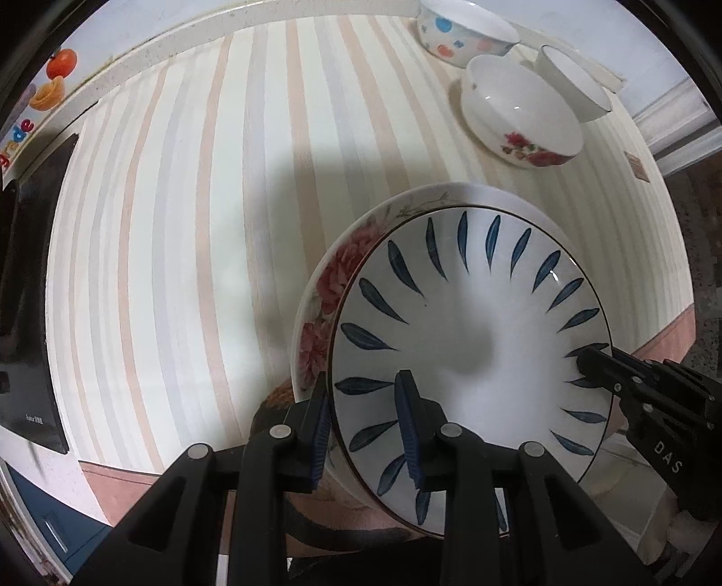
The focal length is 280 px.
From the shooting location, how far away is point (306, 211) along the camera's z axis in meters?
0.197

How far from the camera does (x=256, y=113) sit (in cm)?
20.0

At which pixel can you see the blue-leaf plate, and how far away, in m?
(469, 343), 0.169 m

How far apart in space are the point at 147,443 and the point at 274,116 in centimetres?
31.8

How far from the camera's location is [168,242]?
18.2 centimetres

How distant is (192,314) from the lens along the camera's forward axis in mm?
181

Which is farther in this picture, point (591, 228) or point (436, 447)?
point (591, 228)

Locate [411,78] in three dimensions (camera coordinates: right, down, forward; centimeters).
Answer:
(5.1, -25.5, 22.3)

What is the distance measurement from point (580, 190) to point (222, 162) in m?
0.388

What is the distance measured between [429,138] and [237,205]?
0.587 feet

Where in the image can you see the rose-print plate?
(325,289)

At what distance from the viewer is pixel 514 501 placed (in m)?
0.055

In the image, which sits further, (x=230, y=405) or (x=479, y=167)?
(x=479, y=167)

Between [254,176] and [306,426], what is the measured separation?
19.8 centimetres

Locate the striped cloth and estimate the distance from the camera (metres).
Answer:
(181, 226), 0.184 metres

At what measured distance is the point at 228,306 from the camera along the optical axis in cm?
18.3

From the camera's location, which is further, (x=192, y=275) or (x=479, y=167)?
(x=479, y=167)

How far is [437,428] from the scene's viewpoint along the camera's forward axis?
0.078 metres

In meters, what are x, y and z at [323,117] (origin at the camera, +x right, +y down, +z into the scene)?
(-0.038, -0.174, 0.206)

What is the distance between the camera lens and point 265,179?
19.5 cm
